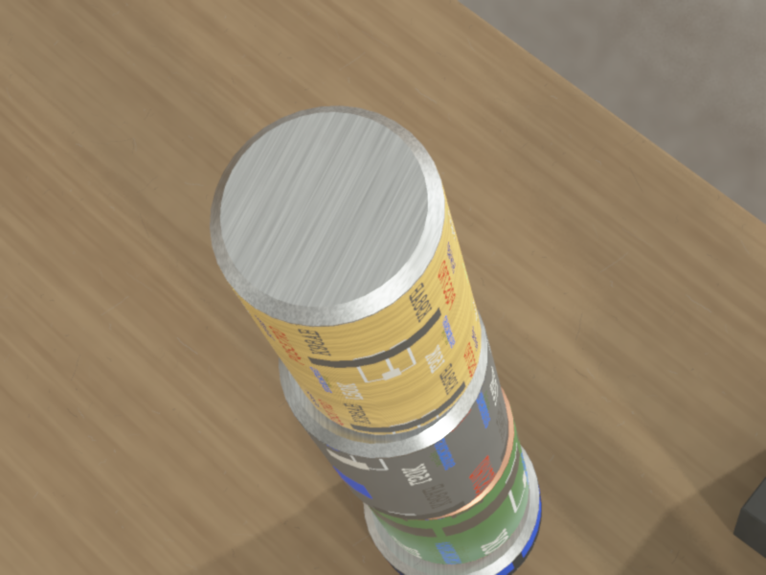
> Is point x=360, y=167 further away from the camera than point x=231, y=551? Write 1 for yes and 0 for no.
0
> Point x=224, y=287: more than 42 centimeters from the lens or not? Write 1 for yes and 0 for no.
1
> is the camera less than 49 centimeters away from point x=555, y=248
Write 1 for yes and 0 for no.
0
> Point x=371, y=242 or point x=466, y=101: which one is nearer the camera?
point x=371, y=242
> What's the depth of the can located at x=350, y=266 in this frame? Roughly is fine.
42 centimeters
> camera to point x=397, y=210 distance pls
Roughly is fine.
42 centimeters
